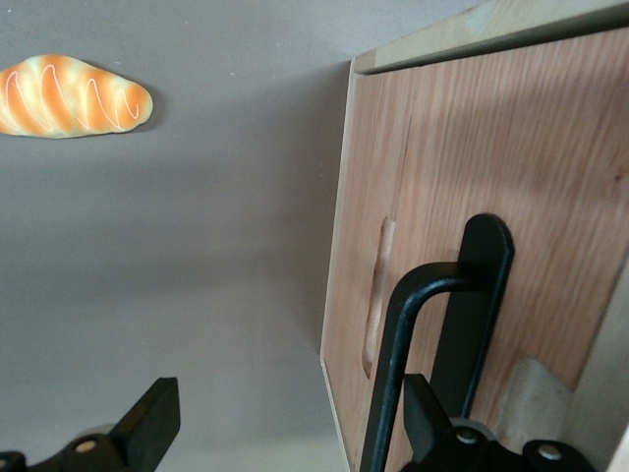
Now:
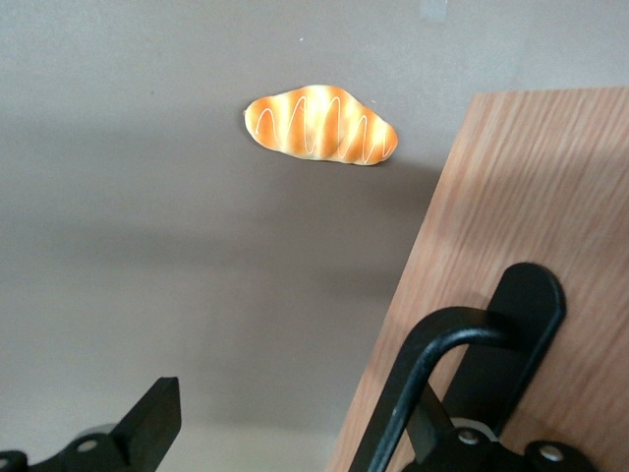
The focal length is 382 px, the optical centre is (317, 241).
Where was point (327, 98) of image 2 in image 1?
[39, 68]
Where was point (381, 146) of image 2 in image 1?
[125, 107]
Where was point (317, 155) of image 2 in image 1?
[62, 131]
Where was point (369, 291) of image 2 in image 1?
[193, 261]
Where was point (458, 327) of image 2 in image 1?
moved
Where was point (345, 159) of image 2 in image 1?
[95, 130]
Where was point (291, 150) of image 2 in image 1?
[30, 131]
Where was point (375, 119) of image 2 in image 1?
[111, 80]
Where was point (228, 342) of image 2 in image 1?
[67, 340]
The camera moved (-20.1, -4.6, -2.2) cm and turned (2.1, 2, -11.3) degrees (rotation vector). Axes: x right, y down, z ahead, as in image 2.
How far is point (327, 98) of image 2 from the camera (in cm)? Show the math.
Same point in image 1: (39, 68)
Lens distortion: small
With the camera's turn undone = (39, 68) rotated by (-2.1, -2, 11.3) degrees = (62, 28)
Shift in x = 62 − 327 = -265 px
Pixels from centre = 62 − 317 = -255 px
Depth = (focal length × move right − pixels from centre × move ahead) / shift = (382 × (-20.1) − (-255) × (-2.2)) / (-265) = (-7678.2 − 561) / (-265) = -8239.2 / (-265) = 31.1 cm
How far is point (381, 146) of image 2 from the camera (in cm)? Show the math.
Same point in image 1: (125, 107)
Lens distortion: small
With the camera's turn undone = (125, 107) rotated by (-2.1, -2, 11.3) degrees = (140, 84)
Shift in x = 140 − 381 = -241 px
Pixels from centre = 140 − 317 = -177 px
Depth = (focal length × move right − pixels from centre × move ahead) / shift = (382 × (-20.1) − (-177) × (-2.2)) / (-241) = (-7678.2 − 389.4) / (-241) = -8067.6 / (-241) = 33.5 cm
